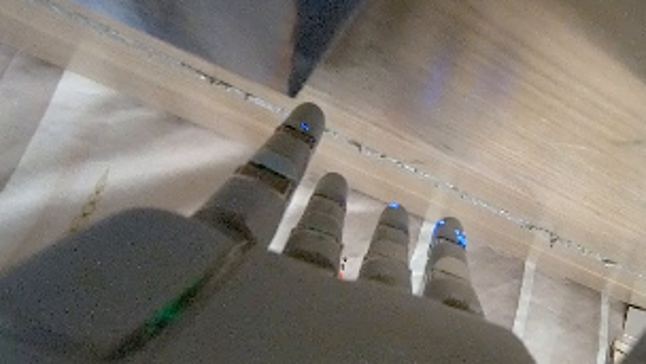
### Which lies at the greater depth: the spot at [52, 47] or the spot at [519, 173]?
The spot at [52, 47].

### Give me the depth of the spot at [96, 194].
The spot at [96, 194] sits about 51.5 cm away.

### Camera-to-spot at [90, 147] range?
Its depth is about 51.8 cm.

